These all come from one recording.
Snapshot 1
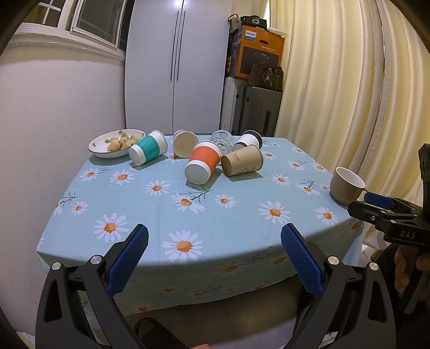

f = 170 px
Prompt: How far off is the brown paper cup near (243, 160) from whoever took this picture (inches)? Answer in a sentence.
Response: It's about 15.0 inches away.

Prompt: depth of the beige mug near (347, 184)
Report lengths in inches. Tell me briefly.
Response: Looks like 12.2 inches.

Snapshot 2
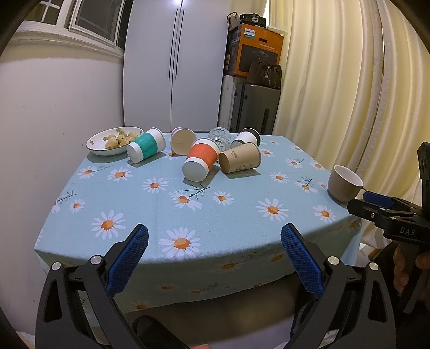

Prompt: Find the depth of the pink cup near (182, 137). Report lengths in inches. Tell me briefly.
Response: 17.1 inches or so.

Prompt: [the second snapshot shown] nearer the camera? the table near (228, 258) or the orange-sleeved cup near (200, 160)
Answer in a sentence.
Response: The nearer one is the table.

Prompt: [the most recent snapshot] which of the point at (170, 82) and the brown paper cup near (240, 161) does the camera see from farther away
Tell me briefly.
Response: the point at (170, 82)

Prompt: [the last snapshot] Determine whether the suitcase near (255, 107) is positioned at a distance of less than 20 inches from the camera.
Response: no

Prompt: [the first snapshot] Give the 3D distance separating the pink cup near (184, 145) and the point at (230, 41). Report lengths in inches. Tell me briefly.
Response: approx 61.1 inches

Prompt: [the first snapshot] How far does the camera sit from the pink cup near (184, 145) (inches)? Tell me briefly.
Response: About 17.5 inches from the camera.

